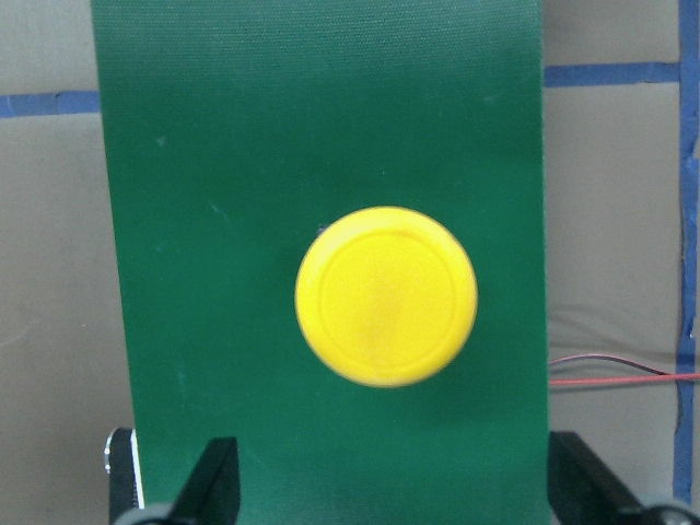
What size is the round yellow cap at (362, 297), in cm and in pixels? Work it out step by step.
Real size ≈ 5.3 cm
Edges: (294, 297), (477, 297)
Size in pixels = 477 - 294 = 183 px
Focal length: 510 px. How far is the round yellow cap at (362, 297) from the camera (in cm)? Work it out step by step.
Distance from the camera = focal length × real size / size in pixels = 510 × 5.3 / 183 = 14.8 cm
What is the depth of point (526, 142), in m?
0.171
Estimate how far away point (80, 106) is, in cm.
24.0
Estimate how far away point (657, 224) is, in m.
0.249
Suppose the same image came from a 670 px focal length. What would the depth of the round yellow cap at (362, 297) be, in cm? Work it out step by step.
Distance from the camera = focal length × real size / size in pixels = 670 × 5.3 / 183 = 19.4 cm
